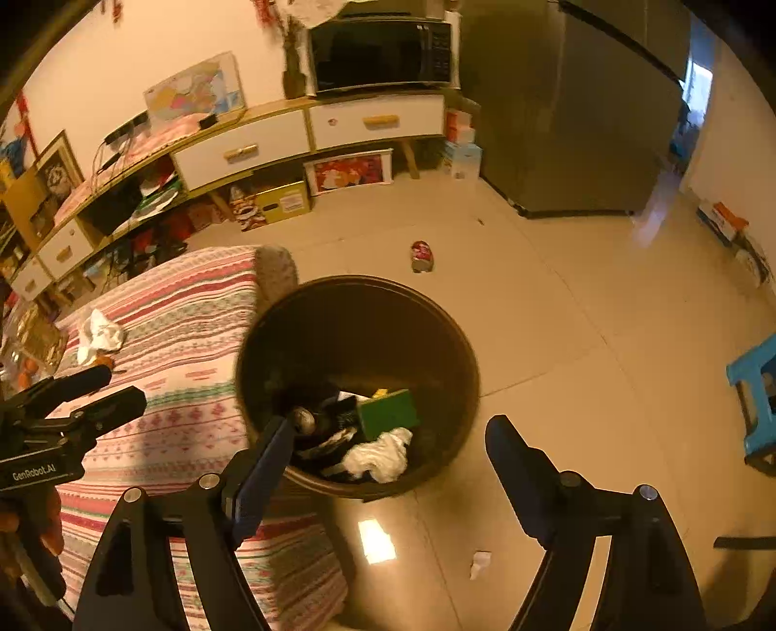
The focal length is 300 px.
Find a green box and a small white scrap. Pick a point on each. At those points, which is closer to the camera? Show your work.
Green box: pixel (391, 413), depth ~ 45.7 cm
Small white scrap: pixel (480, 563), depth ~ 39.8 cm
Compare the depths: 39.8 < 45.7
Closer to the camera: small white scrap
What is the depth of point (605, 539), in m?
0.379
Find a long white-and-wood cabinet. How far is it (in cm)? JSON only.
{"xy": [301, 141], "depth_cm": 80.1}
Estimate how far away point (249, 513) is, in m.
0.066
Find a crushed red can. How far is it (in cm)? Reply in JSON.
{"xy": [422, 256], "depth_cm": 75.4}
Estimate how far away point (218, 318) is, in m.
0.322
